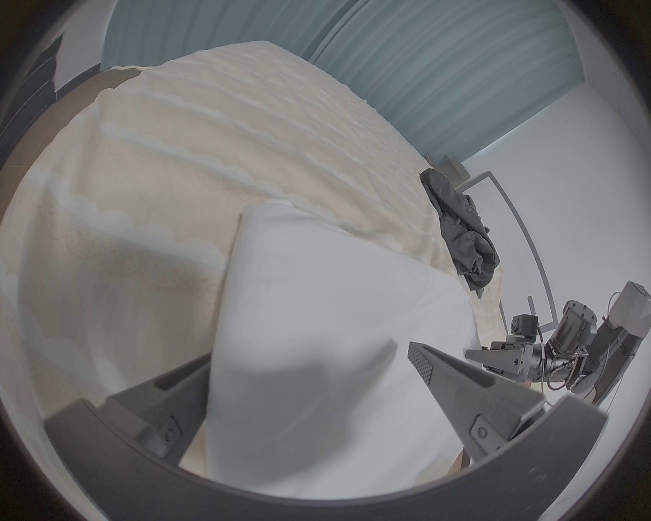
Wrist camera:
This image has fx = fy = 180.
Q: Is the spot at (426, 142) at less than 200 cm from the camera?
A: yep
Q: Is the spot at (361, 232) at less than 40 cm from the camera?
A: yep
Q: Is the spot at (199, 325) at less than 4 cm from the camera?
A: nope
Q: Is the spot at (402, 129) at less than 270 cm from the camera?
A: yep
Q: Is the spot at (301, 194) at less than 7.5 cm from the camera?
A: nope
